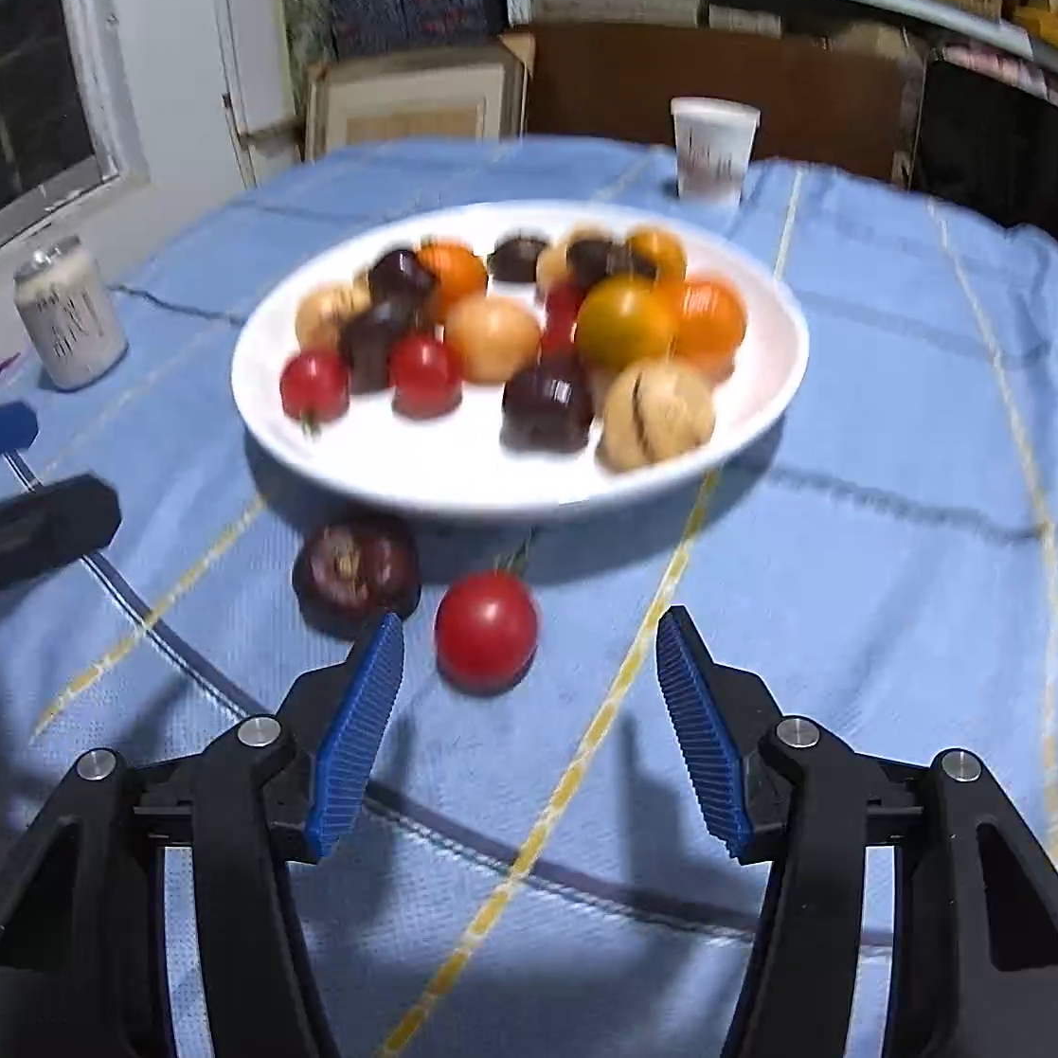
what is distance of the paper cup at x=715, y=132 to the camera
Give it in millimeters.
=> 379 mm.
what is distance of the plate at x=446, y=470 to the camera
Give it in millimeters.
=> 216 mm.
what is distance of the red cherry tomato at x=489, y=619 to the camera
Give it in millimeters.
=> 154 mm.
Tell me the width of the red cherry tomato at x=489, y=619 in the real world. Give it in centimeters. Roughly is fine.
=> 3 cm.
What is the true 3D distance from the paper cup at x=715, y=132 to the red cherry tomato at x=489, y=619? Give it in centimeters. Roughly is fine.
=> 41 cm.
